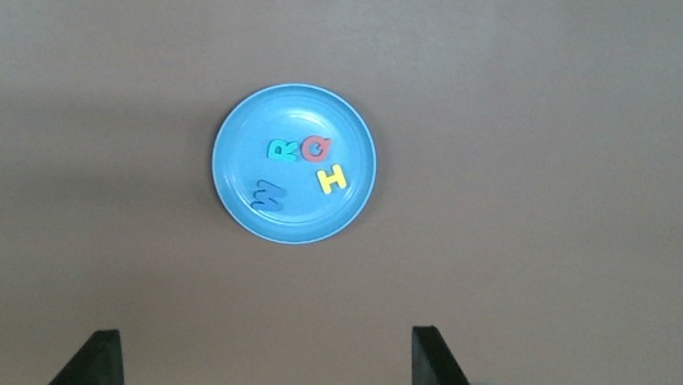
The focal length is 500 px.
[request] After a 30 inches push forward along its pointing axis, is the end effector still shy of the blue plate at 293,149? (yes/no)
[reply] no
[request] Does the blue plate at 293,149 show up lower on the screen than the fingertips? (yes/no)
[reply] no
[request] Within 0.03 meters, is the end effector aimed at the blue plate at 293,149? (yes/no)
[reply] yes
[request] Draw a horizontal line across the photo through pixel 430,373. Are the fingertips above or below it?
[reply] above
